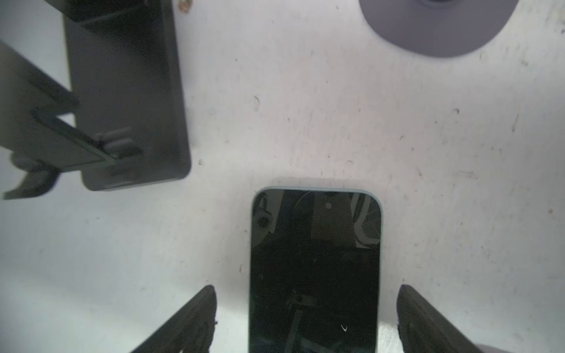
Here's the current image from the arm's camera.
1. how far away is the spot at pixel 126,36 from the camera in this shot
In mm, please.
Approx. 126 mm
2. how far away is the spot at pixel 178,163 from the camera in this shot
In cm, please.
Approx. 11.9 cm
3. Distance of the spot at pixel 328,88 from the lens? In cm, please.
Approx. 11.4 cm
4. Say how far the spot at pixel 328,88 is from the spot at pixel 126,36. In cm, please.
Approx. 13.3 cm
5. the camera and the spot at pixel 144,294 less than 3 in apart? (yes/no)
No
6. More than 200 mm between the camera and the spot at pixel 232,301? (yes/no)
No
